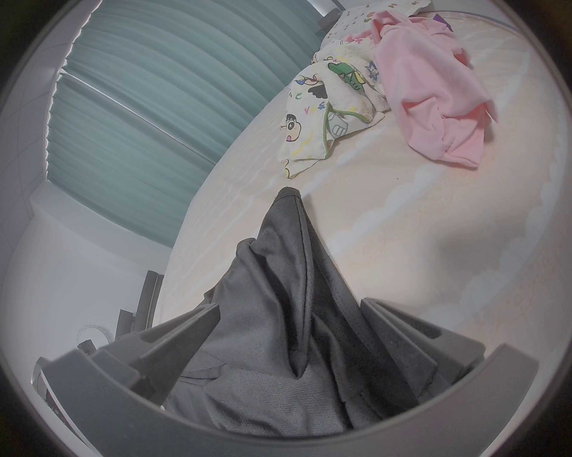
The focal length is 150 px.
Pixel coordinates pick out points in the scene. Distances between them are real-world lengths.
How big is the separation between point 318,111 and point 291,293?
0.614 ft

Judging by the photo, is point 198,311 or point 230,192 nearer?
point 198,311

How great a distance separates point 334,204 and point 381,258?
0.204 ft

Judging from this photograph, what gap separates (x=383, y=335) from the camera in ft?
0.197

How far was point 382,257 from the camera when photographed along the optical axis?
0.087 meters

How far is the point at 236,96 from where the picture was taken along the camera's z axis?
102.6cm

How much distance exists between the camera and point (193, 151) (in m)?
1.298

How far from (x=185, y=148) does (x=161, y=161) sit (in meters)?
0.322

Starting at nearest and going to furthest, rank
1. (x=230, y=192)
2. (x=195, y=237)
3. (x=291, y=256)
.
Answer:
1. (x=291, y=256)
2. (x=230, y=192)
3. (x=195, y=237)

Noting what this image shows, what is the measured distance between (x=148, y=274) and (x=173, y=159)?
1.592 metres

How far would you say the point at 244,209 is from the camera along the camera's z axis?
26.6 cm

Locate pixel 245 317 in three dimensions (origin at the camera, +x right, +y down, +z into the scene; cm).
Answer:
(-3.5, 7.7, 12.1)

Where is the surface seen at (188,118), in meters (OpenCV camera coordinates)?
(-0.865, -0.984, 1.051)

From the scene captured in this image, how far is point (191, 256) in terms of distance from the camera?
16.38 inches

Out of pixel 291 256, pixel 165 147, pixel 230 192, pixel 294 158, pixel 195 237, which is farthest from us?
pixel 165 147

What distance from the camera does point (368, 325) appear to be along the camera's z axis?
74mm

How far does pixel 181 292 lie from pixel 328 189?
0.448 metres

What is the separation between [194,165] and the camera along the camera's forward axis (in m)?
1.406

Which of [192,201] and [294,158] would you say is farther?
[192,201]

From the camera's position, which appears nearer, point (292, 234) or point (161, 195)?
point (292, 234)

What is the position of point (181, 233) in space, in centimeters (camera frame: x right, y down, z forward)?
(-63.7, 2.7, 83.9)

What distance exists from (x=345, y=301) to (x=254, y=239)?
5.15 inches

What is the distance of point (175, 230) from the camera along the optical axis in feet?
6.540
